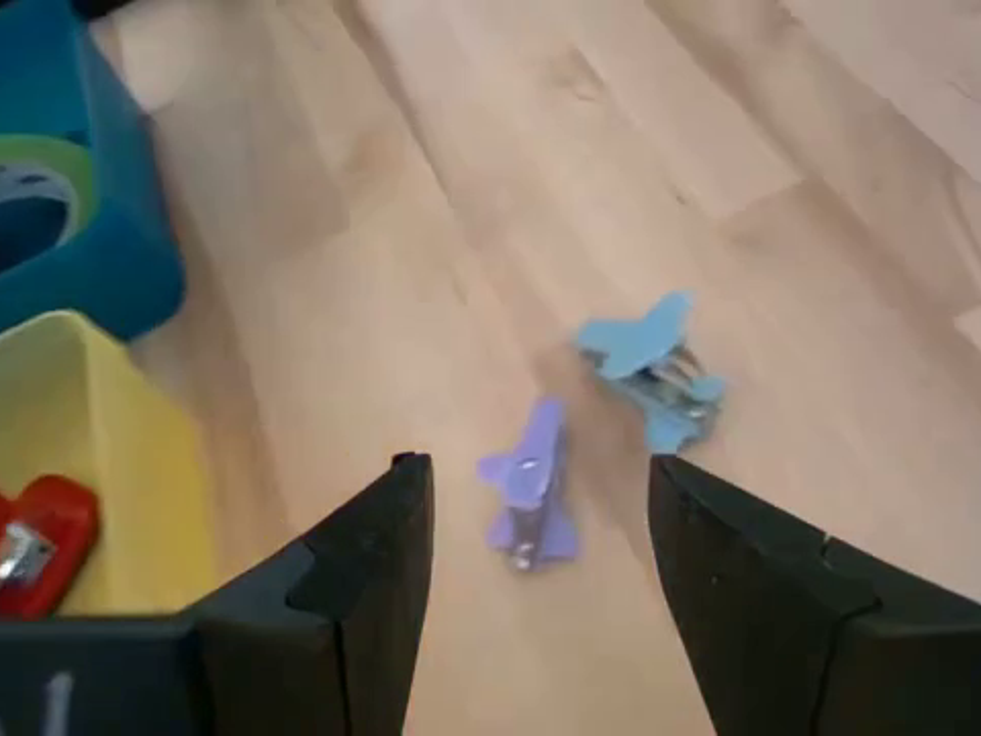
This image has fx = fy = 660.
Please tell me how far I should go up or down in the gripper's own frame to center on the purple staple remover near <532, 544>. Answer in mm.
You'd move 75 mm down.
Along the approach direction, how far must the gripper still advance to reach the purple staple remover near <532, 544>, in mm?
Estimated 95 mm.
